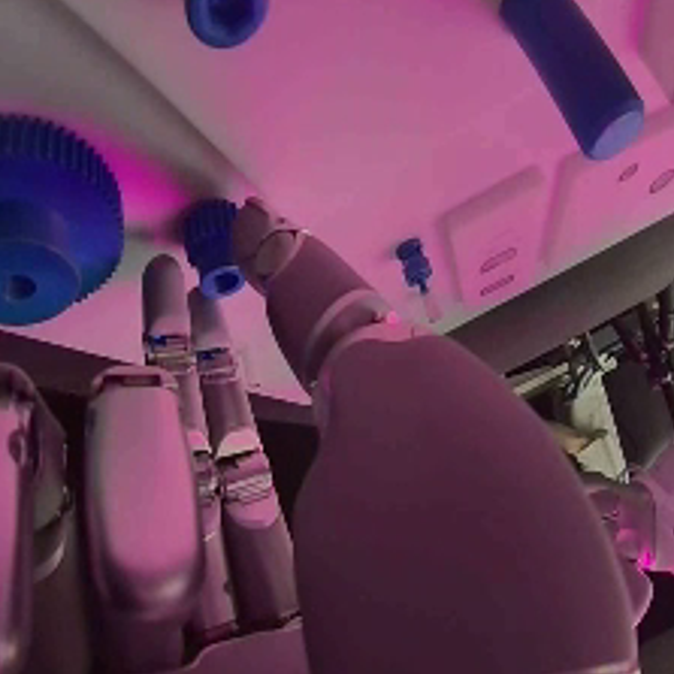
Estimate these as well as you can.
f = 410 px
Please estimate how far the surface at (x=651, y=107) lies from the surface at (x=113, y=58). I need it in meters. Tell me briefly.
approx 0.210m

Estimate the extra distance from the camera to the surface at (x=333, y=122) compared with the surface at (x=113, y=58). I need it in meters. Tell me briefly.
It's 0.031m farther away.

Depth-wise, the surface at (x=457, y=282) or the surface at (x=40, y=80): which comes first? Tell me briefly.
That would be the surface at (x=40, y=80).

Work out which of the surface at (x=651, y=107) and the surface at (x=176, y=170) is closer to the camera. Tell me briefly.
That's the surface at (x=176, y=170).

